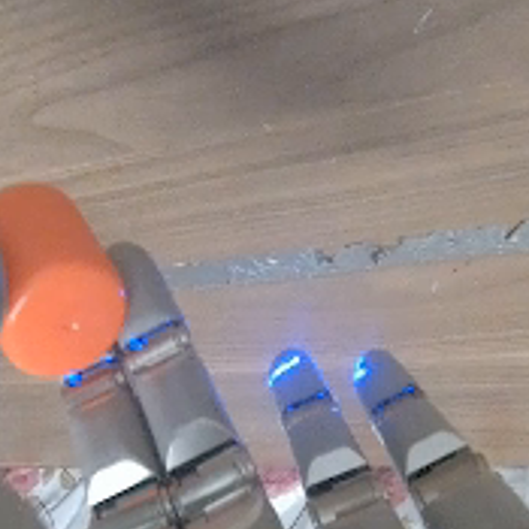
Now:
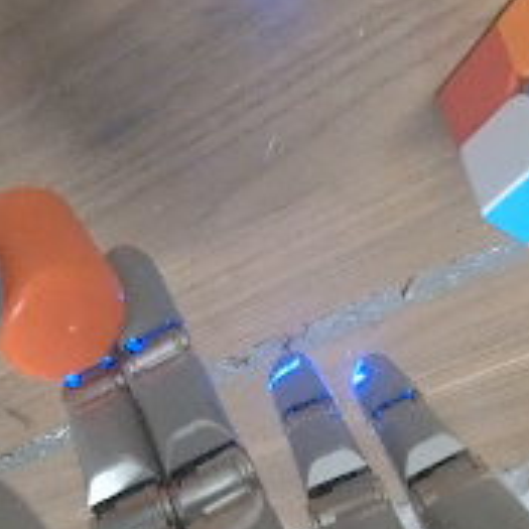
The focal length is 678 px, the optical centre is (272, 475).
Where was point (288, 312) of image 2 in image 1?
[388, 218]
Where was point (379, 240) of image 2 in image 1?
[502, 167]
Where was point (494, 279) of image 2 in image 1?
out of view
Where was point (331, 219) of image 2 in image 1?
[460, 126]
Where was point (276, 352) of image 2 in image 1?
[361, 261]
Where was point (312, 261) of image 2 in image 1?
[428, 168]
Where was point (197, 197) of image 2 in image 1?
[333, 57]
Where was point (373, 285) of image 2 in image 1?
[480, 217]
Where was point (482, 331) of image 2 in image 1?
out of view
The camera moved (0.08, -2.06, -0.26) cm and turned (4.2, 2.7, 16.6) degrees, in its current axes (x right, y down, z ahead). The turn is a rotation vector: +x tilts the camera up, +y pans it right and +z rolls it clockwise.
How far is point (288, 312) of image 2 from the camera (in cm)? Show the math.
Same point in image 1: (388, 218)
Lens distortion: small, but non-square pixels can throw off triangulation
Estimated depth ≈ 29.7 cm
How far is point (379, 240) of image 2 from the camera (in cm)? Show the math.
Same point in image 1: (502, 167)
Lens distortion: small, but non-square pixels can throw off triangulation
Estimated depth ≈ 26.6 cm
